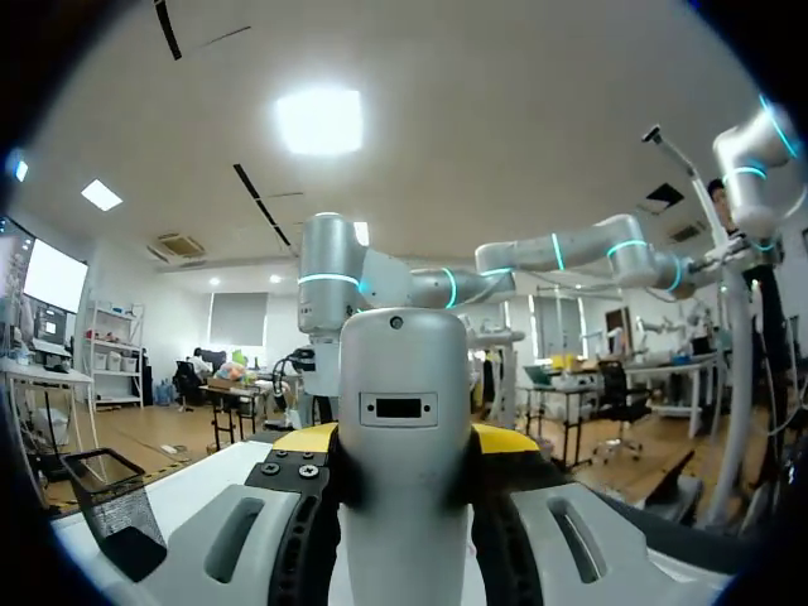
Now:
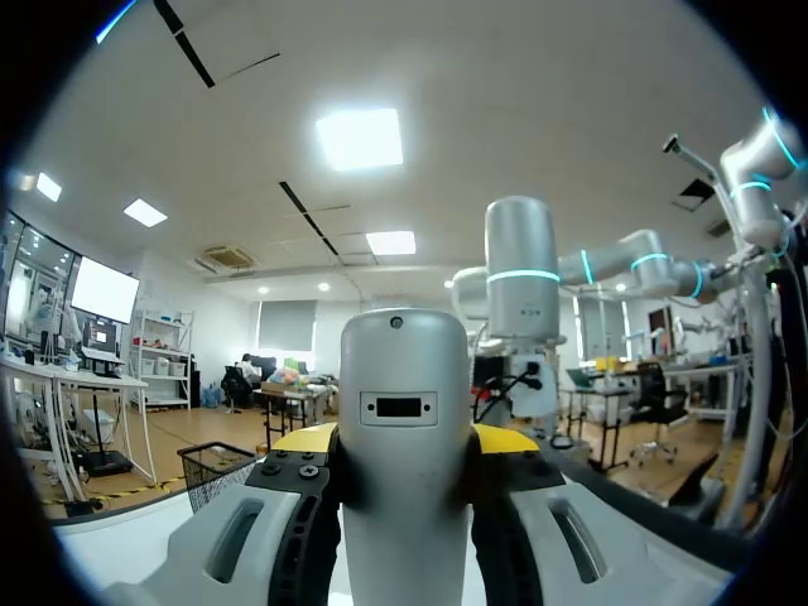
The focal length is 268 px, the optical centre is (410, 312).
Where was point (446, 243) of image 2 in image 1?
[401, 235]
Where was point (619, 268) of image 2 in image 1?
[593, 254]
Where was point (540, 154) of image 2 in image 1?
[506, 148]
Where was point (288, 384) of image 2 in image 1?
[234, 380]
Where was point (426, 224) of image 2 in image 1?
[381, 215]
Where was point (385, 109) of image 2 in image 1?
[350, 91]
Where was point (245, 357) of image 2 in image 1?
[196, 352]
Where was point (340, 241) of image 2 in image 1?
[292, 230]
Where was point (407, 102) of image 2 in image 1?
[372, 85]
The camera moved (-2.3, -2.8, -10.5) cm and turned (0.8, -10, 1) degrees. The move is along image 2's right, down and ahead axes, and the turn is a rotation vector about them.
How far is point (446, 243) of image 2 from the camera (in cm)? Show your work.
Same point in image 1: (401, 235)
Lens distortion: small
With the camera's turn undone = (401, 235) rotated by (-0.8, 10, -1) degrees = (447, 238)
Parallax in y = 238 - 243 = -5 px, too small to triangulate
Depth by eye: about 354.2 cm
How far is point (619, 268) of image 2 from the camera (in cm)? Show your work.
Same point in image 1: (593, 254)
Lens distortion: too large to triangulate
Depth by eye: about 58.7 cm
